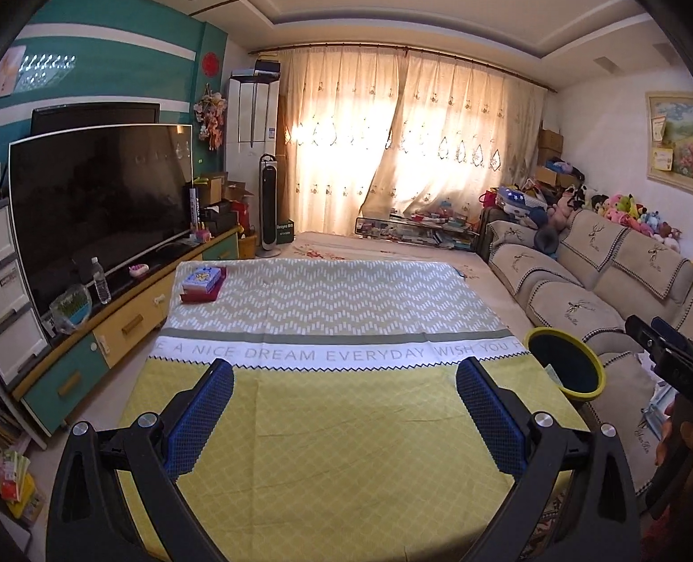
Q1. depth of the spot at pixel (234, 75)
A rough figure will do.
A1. Around 192 cm.

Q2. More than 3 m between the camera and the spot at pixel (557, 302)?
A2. no

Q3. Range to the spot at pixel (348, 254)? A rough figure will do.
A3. 227 cm or so.

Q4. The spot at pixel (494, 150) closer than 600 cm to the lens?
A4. yes

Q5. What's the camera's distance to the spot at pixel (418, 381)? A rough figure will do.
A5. The camera is 33 cm from the spot at pixel (418, 381).

